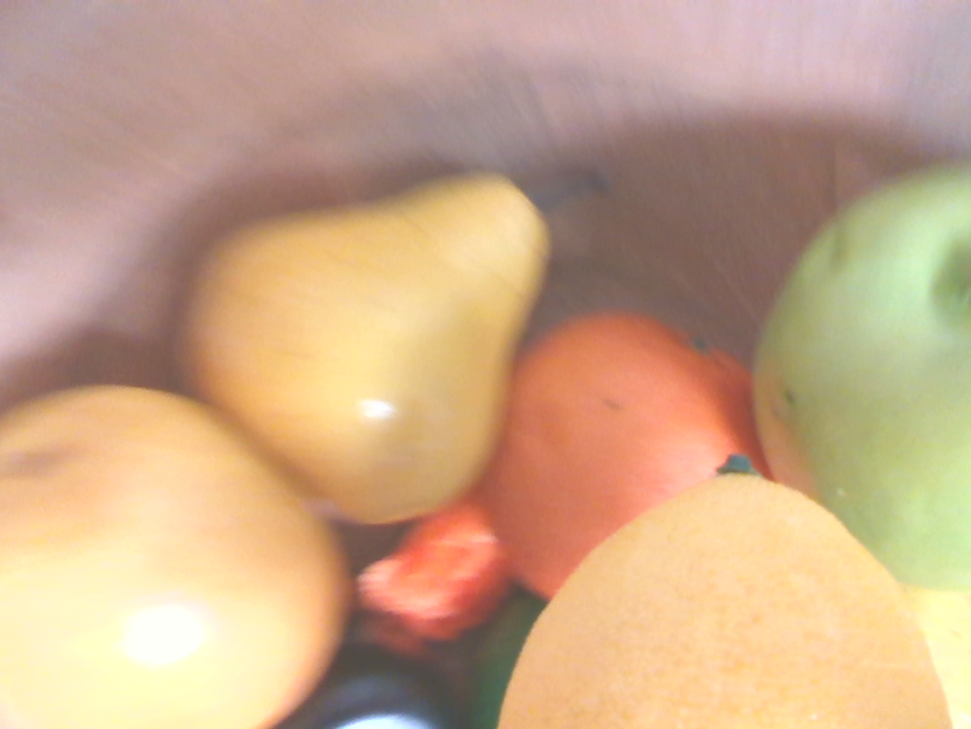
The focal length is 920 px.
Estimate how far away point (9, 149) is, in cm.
20.8
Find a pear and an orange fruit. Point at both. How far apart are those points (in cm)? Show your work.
Pear: pixel (355, 330), depth ~ 19.5 cm
Orange fruit: pixel (625, 413), depth ~ 21.3 cm
Gap across the image ~ 6.3 cm
Depth gap = 21.3 - 19.5 = 1.8 cm
Distance = sqrt(gap across the image**2 + depth gap**2) = sqrt(6.3**2 + 1.8**2) = 6.6 cm
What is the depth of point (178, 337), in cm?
23.7
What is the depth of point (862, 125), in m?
0.222
